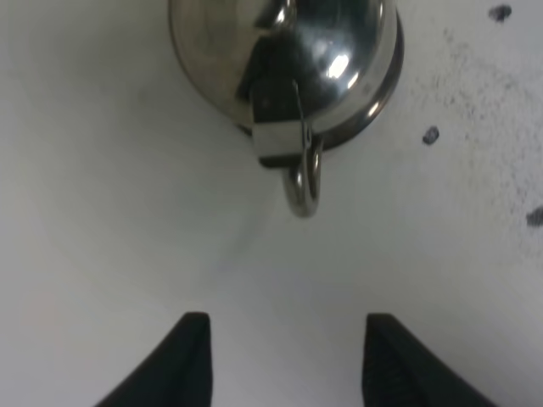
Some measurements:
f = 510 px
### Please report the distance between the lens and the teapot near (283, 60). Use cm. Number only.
16.6

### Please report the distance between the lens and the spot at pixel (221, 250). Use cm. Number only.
28.4

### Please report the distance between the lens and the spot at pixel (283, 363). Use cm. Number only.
28.5

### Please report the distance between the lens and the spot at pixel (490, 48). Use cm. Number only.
24.6

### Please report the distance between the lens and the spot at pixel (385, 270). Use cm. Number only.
26.9

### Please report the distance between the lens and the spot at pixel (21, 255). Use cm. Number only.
30.7

